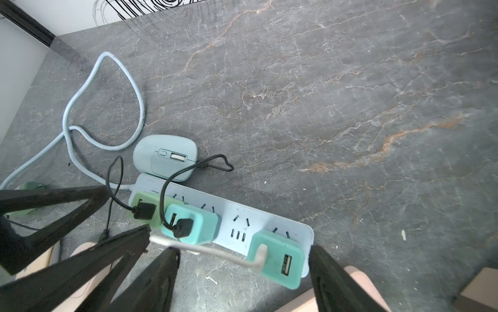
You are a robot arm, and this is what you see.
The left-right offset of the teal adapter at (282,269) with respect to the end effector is 1.1 in right.
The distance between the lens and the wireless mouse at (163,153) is 9.1 in.
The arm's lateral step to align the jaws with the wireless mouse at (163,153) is 4.3 in left.
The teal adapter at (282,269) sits 5.0 in from the camera.
